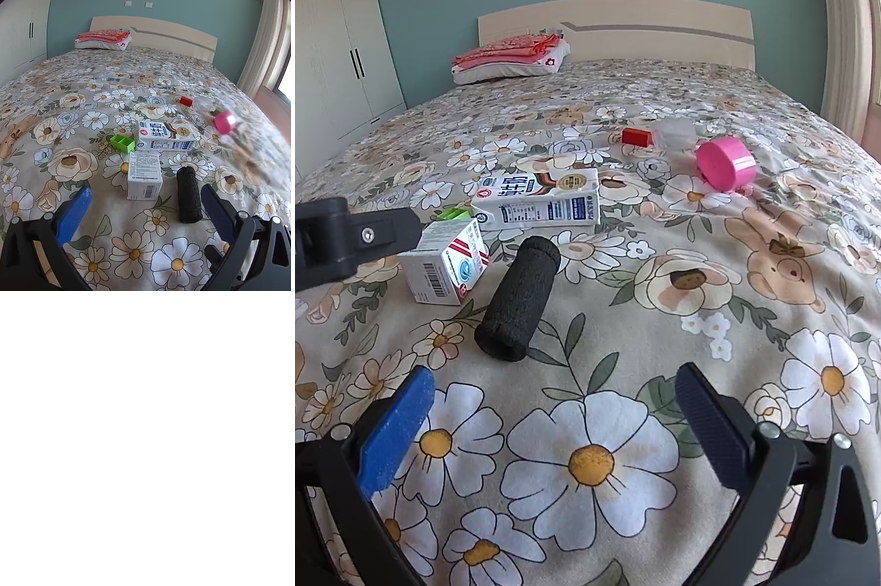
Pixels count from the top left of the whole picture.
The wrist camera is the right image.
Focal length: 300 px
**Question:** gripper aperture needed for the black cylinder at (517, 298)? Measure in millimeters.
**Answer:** 31 millimeters.

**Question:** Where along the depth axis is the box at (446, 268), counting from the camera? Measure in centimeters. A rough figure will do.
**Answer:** 19 centimeters.

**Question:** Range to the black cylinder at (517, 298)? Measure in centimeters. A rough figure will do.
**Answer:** 18 centimeters.

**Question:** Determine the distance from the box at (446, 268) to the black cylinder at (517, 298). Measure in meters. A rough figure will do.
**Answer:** 0.06 meters.

